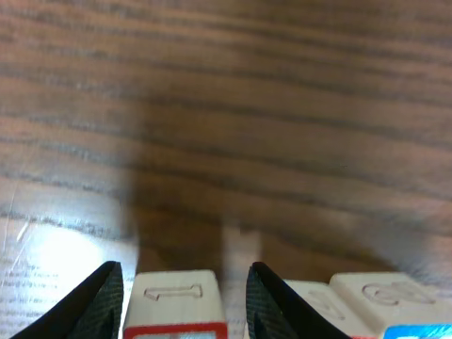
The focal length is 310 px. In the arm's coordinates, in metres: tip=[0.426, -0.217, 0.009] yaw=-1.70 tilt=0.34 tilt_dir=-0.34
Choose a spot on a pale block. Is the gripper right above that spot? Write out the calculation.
Pale block: at (316, 292)
Going straight down, the gripper lands at: (175, 255)
Offset right in the picture: about 0.050 m
Offset up in the picture: about -0.011 m
Picture right, in the arm's axes = (cos(yaw), sin(yaw)) = (cos(-1.70), sin(-1.70)) = (-0.129, -0.992)
Picture up, in the arm's axes = (-sin(yaw), cos(yaw)) = (0.992, -0.129)
Move = offset right * picture right + offset up * picture up = 0.050 * (-0.129, -0.992) + (-0.011) * (0.992, -0.129) = (-0.017, -0.048) m
New position = tip + move = (0.426, -0.217) + (-0.017, -0.048) = (0.409, -0.265) m
Length of the move = sqrt((-0.017)^2 + (-0.048)^2) = 0.051 m
Lined up (within 0.02 m)? 0.051 >= 0.02, so no
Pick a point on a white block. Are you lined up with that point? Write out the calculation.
White block: at (392, 301)
Going straight down, the gripper lands at: (175, 255)
Offset right in the picture: about 0.069 m
Offset up in the picture: about -0.007 m
Picture right, in the arm's axes = (cos(yaw), sin(yaw)) = (cos(-1.70), sin(-1.70)) = (-0.129, -0.992)
Picture up, in the arm's axes = (-sin(yaw), cos(yaw)) = (0.992, -0.129)
Move = offset right * picture right + offset up * picture up = 0.069 * (-0.129, -0.992) + (-0.007) * (0.992, -0.129) = (-0.016, -0.068) m
New position = tip + move = (0.426, -0.217) + (-0.016, -0.068) = (0.410, -0.285) m
Length of the move = sqrt((-0.016)^2 + (-0.068)^2) = 0.070 m
Lined up (within 0.02 m)? 0.070 >= 0.02, so no
